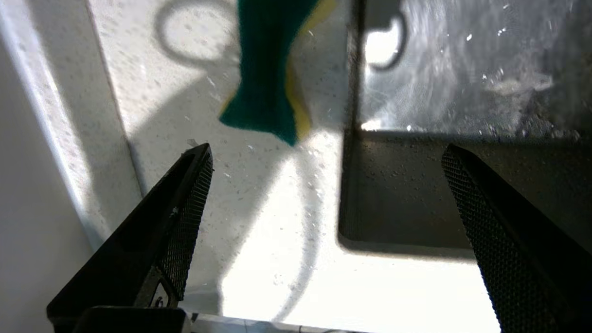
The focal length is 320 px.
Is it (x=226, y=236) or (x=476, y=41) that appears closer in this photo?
(x=226, y=236)

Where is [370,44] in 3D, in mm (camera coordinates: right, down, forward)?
(88, -144, 375)

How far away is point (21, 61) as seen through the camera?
0.546 feet

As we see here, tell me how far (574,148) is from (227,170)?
0.416 metres

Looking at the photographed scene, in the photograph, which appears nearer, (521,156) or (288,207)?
(288,207)

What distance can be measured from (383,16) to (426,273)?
280 mm

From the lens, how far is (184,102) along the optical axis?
0.211 metres

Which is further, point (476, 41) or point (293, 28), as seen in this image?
point (476, 41)

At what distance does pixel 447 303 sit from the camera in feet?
0.863

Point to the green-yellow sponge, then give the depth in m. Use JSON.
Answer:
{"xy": [267, 77], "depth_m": 0.173}

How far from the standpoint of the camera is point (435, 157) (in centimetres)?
37.0

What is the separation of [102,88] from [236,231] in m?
0.137

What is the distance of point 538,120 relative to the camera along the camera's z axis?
380 mm

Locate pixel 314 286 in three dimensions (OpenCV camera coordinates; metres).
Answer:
(0.016, 0.104, 0.273)

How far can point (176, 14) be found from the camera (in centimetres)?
18.4

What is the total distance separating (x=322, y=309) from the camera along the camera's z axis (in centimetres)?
28.5

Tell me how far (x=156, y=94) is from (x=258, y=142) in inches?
2.89

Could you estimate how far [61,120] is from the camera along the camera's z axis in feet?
0.591
